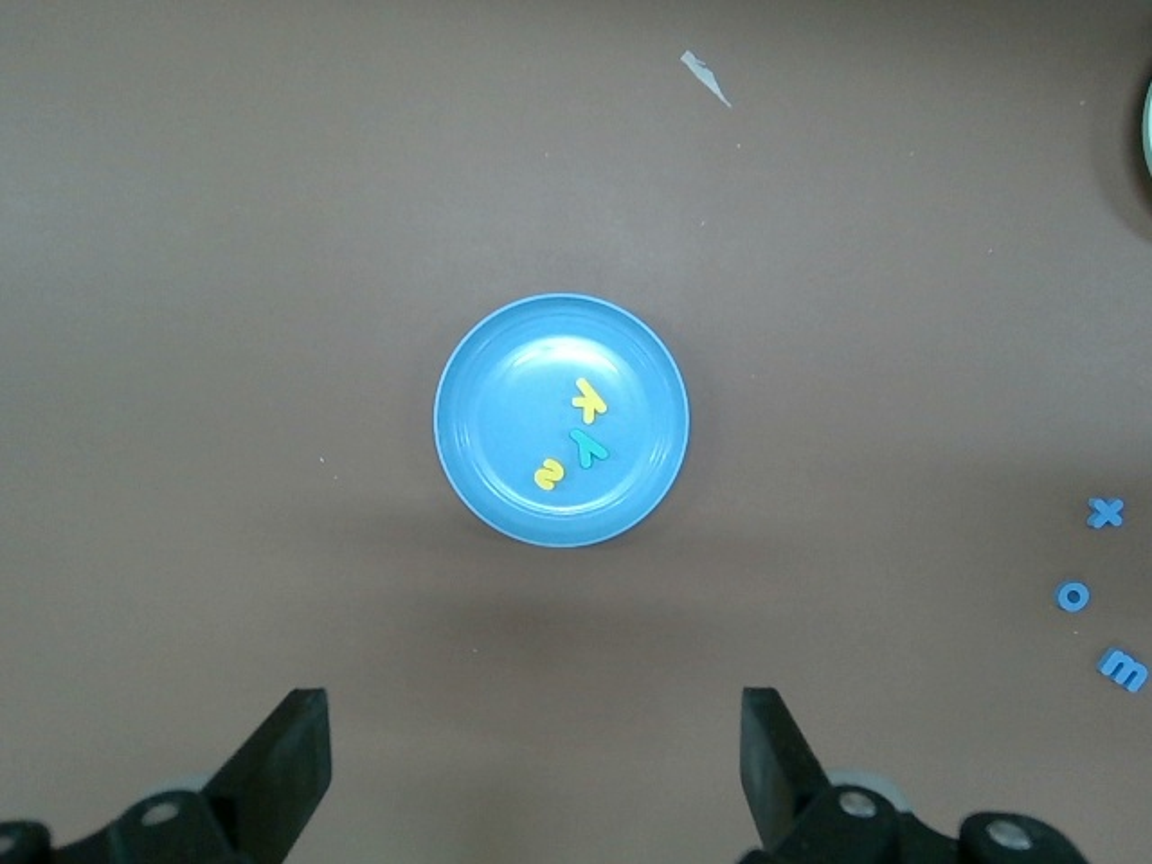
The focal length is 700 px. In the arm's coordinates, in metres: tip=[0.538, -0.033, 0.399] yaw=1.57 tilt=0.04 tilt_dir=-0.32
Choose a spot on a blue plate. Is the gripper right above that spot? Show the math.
Blue plate: pixel (562, 400)
Going straight down, the gripper lands at: (575, 453)
Offset right in the picture ≈ -0.010 m
Offset up in the picture ≈ 0.043 m
Picture right, in the arm's axes = (cos(yaw), sin(yaw)) = (cos(1.57), sin(1.57)) = (0.001, 1.000)
Picture up, in the arm's axes = (-sin(yaw), cos(yaw)) = (-1.000, 0.001)
Move = offset right * picture right + offset up * picture up = -0.010 * (0.001, 1.000) + 0.043 * (-1.000, 0.001) = (-0.043, -0.010) m
Goal = tip + move = (0.538, -0.033) + (-0.043, -0.010) = (0.495, -0.043) m
Distance to move = sqrt((-0.043)^2 + (-0.010)^2) = 0.044 m
Lined up (within 0.02 m)? 0.044 >= 0.02, so no
